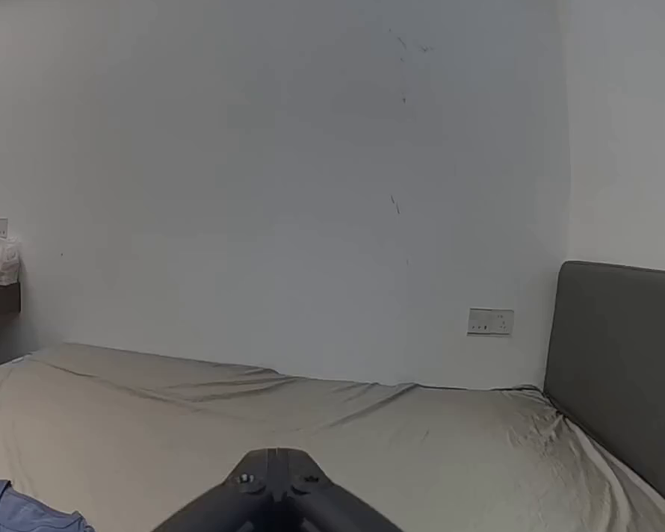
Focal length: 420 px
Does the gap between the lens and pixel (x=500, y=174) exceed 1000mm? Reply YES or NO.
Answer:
YES
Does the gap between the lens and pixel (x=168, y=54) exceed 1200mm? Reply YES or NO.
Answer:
YES
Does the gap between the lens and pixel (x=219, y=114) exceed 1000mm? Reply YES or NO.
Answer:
YES
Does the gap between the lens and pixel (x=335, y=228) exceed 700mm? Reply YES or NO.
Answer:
YES
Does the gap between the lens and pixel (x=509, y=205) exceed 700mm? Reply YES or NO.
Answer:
YES
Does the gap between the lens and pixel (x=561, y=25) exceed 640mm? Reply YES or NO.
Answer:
YES
